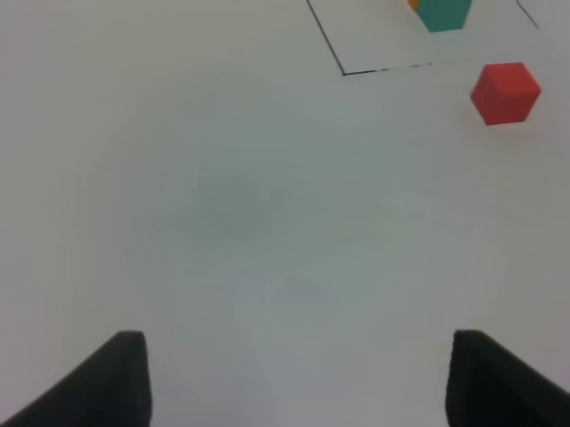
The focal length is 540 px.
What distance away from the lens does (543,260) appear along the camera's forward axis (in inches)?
16.23

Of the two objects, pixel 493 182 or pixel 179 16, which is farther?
pixel 179 16

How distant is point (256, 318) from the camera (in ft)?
1.211

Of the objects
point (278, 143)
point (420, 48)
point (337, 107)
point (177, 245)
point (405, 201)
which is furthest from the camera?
point (420, 48)

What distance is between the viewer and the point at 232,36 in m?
0.556

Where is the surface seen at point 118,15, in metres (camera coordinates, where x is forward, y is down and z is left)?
(0.568, -0.210, 0.179)

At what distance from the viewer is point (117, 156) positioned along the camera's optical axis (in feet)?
1.481

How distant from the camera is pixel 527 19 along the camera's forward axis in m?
0.599

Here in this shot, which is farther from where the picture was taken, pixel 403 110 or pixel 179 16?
pixel 179 16

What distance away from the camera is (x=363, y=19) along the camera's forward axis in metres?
0.586

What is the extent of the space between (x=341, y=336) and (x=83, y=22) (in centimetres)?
41.9

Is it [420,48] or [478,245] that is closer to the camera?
[478,245]

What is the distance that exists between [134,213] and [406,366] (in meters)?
0.228

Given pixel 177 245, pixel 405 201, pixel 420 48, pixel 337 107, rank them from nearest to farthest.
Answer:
pixel 177 245 < pixel 405 201 < pixel 337 107 < pixel 420 48

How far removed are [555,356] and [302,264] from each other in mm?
181

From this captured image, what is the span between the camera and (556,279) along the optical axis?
1.320 feet

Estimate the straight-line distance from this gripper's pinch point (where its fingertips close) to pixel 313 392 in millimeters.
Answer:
232

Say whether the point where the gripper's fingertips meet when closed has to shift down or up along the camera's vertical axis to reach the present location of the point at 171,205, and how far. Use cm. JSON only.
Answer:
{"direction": "up", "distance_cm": 3.9}

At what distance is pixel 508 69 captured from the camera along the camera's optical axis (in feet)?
1.594

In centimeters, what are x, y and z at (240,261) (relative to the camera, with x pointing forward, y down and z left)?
(39.6, 3.3, 3.7)

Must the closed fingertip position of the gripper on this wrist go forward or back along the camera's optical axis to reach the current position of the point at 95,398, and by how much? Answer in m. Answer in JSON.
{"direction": "back", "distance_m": 0.032}

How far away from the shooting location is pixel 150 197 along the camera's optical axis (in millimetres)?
427

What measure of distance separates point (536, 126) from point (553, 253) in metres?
0.141

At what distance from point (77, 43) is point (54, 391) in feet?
1.696

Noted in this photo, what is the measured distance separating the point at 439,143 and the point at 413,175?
0.156ft

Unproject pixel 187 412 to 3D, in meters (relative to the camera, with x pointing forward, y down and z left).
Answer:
(0.329, 0.118, 0.062)

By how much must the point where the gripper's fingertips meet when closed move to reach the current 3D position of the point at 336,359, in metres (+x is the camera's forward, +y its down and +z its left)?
(0.231, 0.064, -0.027)
